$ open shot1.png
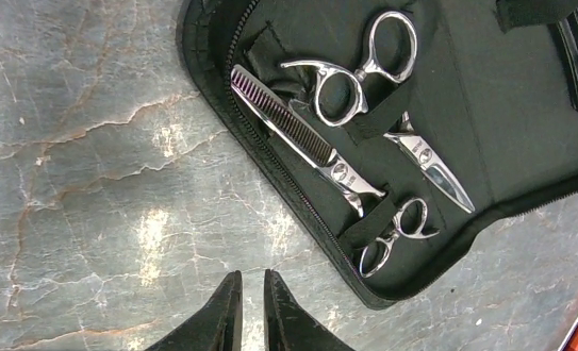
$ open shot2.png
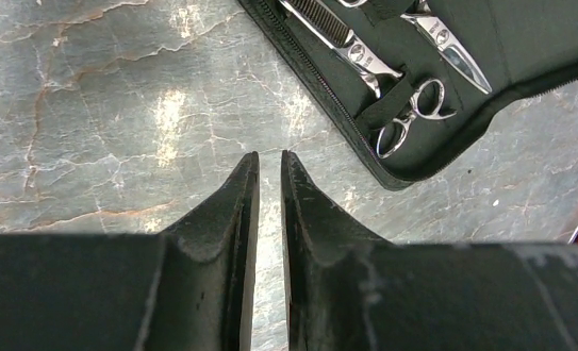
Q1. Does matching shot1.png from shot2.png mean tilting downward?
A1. no

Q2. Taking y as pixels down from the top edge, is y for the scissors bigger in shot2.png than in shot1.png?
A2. no

